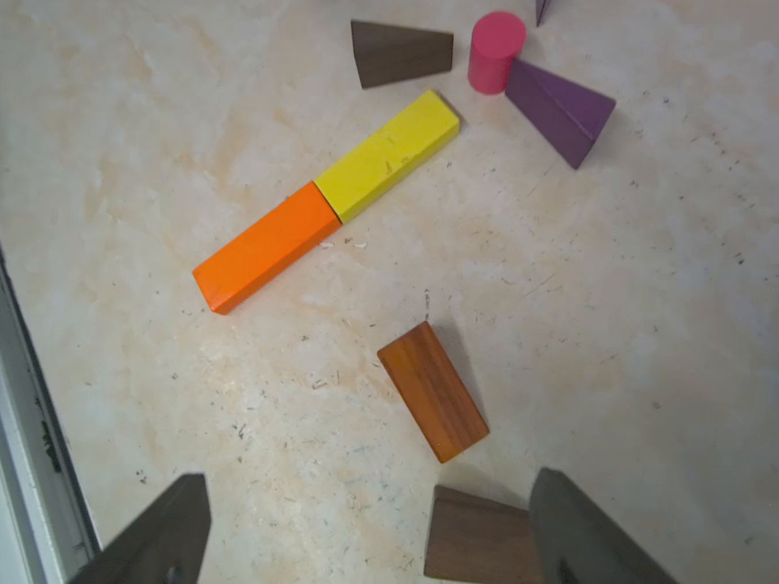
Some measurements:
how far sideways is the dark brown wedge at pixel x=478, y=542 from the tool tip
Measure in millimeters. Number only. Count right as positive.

+45

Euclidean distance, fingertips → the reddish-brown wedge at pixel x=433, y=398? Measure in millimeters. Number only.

101

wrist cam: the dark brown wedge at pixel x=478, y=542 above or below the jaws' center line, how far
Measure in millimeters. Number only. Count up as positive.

-94

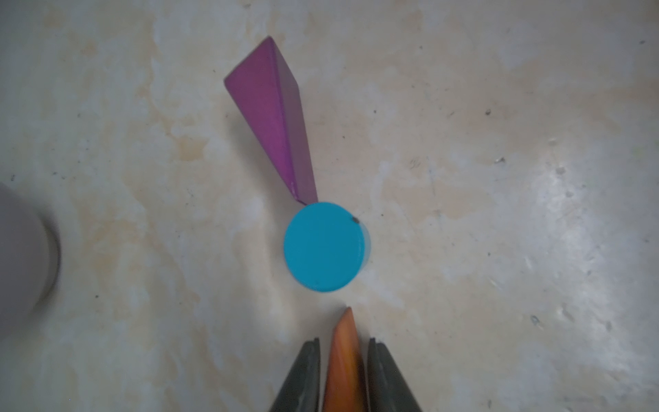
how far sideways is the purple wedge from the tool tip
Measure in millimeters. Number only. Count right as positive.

-24

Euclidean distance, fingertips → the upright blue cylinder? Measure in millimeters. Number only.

45

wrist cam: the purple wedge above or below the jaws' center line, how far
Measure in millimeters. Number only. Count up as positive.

+83

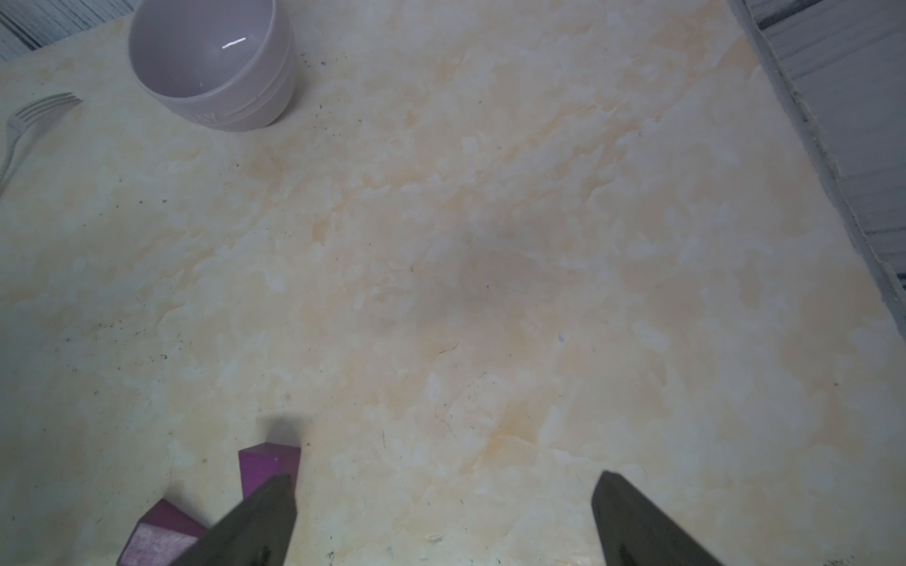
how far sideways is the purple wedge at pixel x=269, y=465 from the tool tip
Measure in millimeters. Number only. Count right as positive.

-115

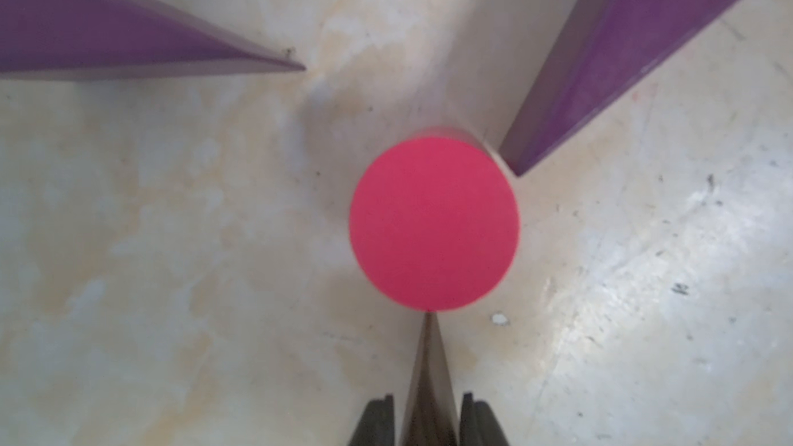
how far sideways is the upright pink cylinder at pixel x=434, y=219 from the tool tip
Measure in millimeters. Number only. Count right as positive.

+3

